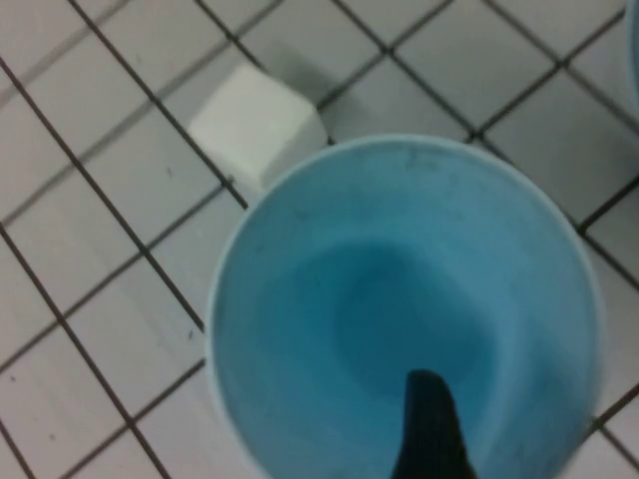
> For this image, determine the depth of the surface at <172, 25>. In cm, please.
25.7 cm
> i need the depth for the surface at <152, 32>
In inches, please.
10.1 in
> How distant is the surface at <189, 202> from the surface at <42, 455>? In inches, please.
4.2 in
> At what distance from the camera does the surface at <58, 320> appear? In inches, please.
9.2 in
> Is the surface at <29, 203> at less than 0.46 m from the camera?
yes
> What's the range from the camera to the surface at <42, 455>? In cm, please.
22.2 cm
